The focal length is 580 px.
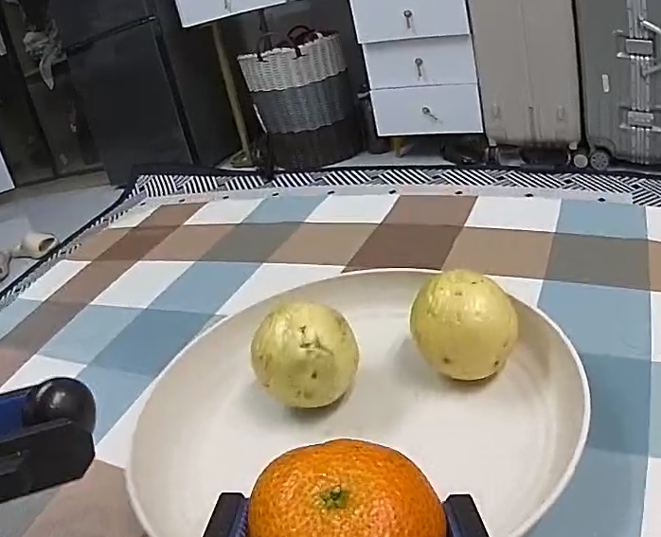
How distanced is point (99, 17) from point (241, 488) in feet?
7.43

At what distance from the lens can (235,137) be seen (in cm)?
230.8

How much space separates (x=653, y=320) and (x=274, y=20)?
2089 millimetres

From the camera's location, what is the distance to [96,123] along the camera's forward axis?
232.1 centimetres

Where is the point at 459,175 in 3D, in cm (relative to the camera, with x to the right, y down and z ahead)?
(39.8, -29.6, 177.2)

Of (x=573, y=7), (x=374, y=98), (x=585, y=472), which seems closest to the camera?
(x=585, y=472)

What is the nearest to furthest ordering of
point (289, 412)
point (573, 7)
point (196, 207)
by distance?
1. point (289, 412)
2. point (196, 207)
3. point (573, 7)

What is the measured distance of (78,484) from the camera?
0.866ft

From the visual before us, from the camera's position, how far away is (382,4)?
65.80 inches

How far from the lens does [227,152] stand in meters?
2.29

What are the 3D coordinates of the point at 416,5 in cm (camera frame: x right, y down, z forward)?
(25.0, -81.0, 163.0)

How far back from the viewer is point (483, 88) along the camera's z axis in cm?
169.4

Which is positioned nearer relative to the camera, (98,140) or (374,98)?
(374,98)

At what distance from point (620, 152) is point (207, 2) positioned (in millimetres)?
1423

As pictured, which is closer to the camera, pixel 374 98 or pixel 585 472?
pixel 585 472

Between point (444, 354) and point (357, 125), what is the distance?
1.92m

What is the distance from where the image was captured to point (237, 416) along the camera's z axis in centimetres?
27.7

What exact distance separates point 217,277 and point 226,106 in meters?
1.97

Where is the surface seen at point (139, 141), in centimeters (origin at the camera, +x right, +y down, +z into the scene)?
(-77.7, -54.2, 227.4)

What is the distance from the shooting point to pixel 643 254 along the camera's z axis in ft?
1.10

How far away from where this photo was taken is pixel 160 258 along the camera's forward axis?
487 millimetres

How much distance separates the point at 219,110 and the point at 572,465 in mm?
2220

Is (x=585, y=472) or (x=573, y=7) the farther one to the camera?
(x=573, y=7)
